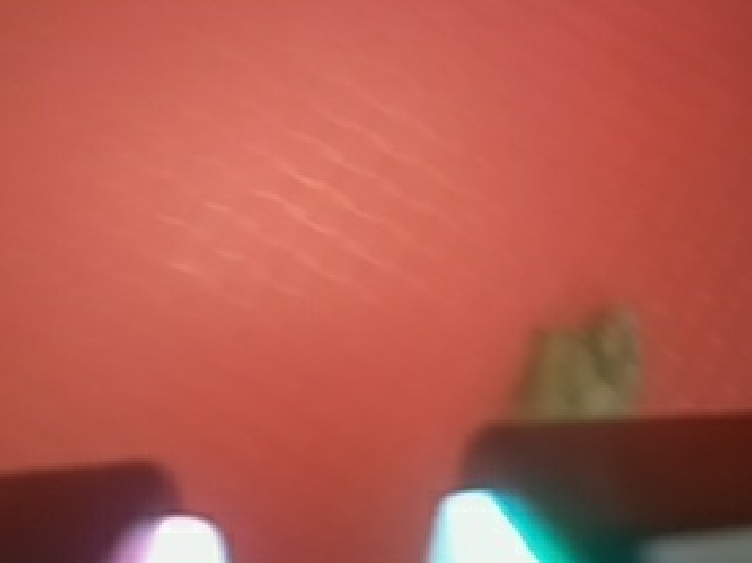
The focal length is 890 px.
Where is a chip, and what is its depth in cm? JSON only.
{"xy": [588, 362], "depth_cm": 21.2}
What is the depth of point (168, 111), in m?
0.216
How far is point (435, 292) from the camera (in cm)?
21.4
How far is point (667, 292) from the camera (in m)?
0.216
